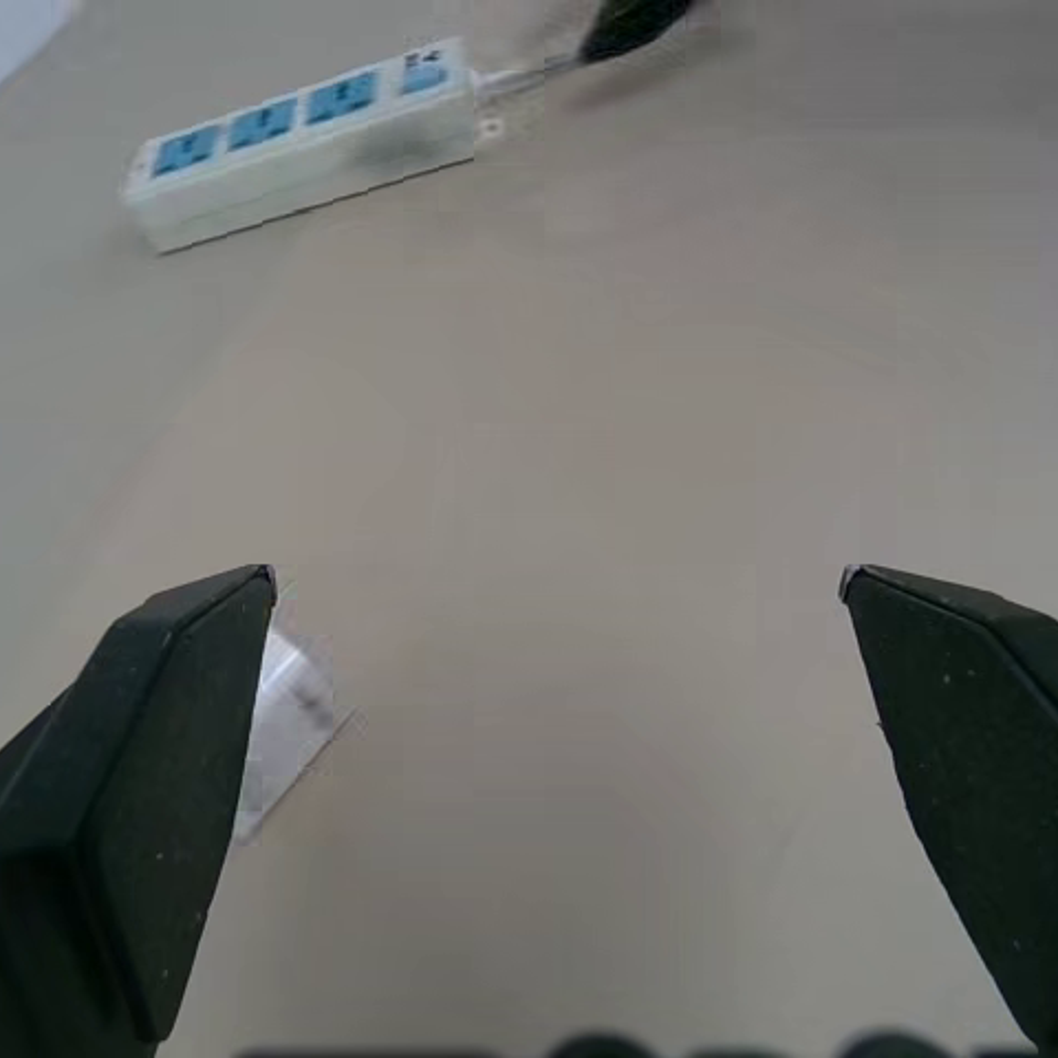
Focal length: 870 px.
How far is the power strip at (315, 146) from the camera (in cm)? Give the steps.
Physical size ≈ 16.6 cm
Edges: (130, 208), (477, 93)
Apparent size = sqrt((477 - 130)^2 + (208 - 93)^2) = 366 px
Depth = focal length * physical size / apparent size = 870 * 16.6 / 366 = 39.5 cm
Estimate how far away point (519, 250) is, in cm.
33.2
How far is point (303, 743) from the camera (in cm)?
23.0
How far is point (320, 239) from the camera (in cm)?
37.9
